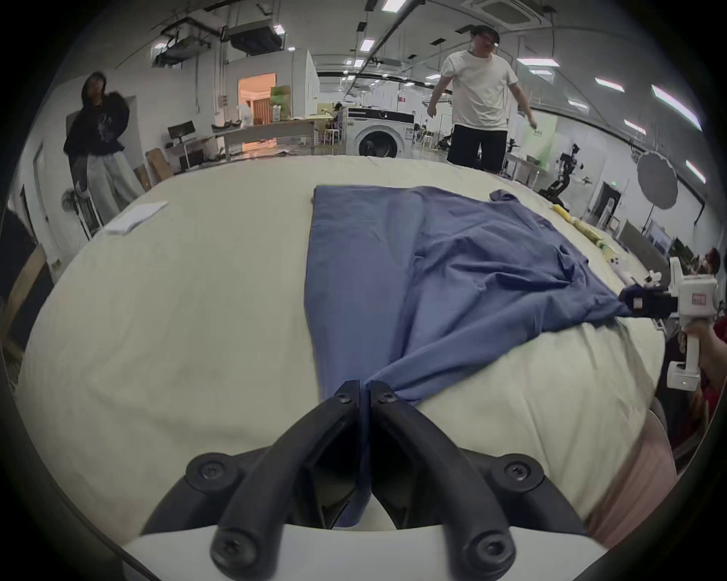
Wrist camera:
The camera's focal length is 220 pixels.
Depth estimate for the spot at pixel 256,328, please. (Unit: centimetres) about 16.9 centimetres
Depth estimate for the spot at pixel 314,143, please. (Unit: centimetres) about 152.5 centimetres
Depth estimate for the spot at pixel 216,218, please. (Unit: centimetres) about 30.7 centimetres
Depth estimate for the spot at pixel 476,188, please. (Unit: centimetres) about 58.6 centimetres
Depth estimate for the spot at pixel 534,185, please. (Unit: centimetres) about 366.5 centimetres
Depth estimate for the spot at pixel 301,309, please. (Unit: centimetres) about 18.9 centimetres
